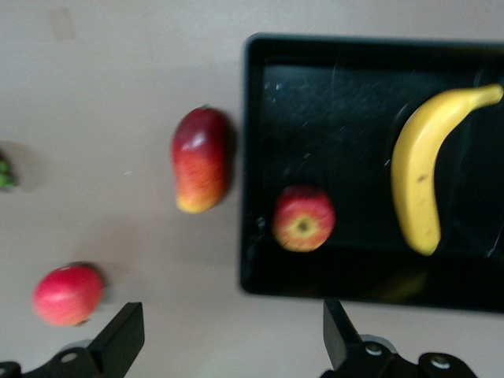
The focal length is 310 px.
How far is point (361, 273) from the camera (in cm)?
34.5
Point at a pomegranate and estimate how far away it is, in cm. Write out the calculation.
Position in the image: (67, 295)
Edges: (64, 267), (72, 324)
Apparent size = √((72 - 64)² + (324 - 267)²) = 58 px
True size ≈ 7.5 cm
Depth = focal length × true size / apparent size = 310 × 7.5 / 58 = 40.1 cm
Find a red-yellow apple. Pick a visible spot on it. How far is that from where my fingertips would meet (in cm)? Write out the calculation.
Where the fingertips would meet: pixel (235, 307), depth ≈ 16.4 cm
Red-yellow apple: pixel (303, 216), depth ≈ 31.7 cm
Forward = object depth - fingertip depth = 31.7 - 16.4 = 15.3 cm
Right of the fingertips ≈ 6.1 cm
Down from the fingertips ≈ -3.7 cm
Distance = √(forward² + right² + down²) = √(15.3² + 6.1² + (-3.7)²) = 16.9 cm
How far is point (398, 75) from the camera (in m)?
0.319
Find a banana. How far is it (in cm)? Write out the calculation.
Position in the image: (438, 116)
Edges: (401, 230), (462, 88)
Apparent size = √((462 - 401)² + (230 - 88)²) = 155 px
True size ≈ 16.4 cm
Depth = focal length × true size / apparent size = 310 × 16.4 / 155 = 32.8 cm
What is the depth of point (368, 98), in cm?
32.9
